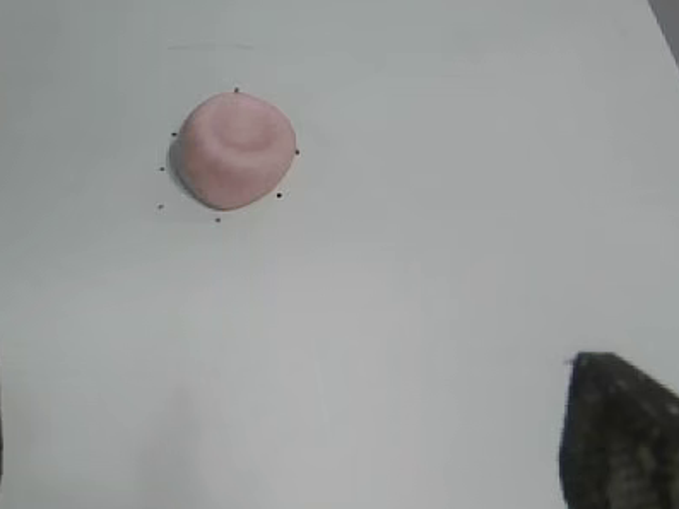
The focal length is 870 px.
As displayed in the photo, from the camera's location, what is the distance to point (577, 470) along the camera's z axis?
12.2 cm

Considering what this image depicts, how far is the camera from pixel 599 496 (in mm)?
116

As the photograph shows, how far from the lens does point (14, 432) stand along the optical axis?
13.63 inches

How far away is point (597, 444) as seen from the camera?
115 mm

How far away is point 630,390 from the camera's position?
0.110 m

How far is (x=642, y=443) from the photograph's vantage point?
104 millimetres
